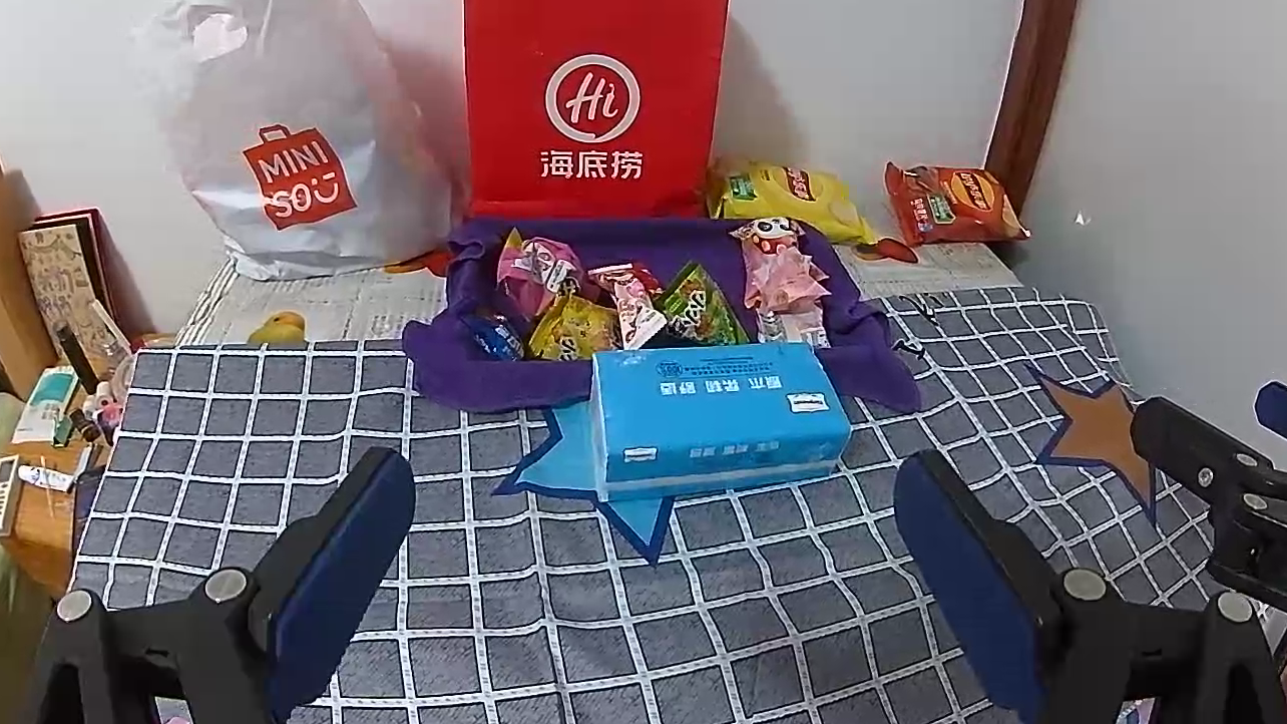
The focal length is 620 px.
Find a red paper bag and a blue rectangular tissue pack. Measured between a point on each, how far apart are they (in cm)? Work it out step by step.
Red paper bag: pixel (589, 64), depth: about 51.4 cm
Blue rectangular tissue pack: pixel (684, 421), depth: about 35.9 cm
Gap across the image: about 28.3 cm
Depth gap = 51.4 - 35.9 = 15.5 cm
Distance = sqrt(gap across the image^2 + depth gap^2) = sqrt(28.3^2 + 15.5^2) = 32.3 cm
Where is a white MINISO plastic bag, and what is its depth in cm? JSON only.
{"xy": [289, 118], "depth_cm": 43.3}
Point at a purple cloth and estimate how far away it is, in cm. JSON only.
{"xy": [862, 363], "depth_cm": 45.6}
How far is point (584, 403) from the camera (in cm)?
43.8
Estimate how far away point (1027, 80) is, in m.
0.69
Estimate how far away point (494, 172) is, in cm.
56.3
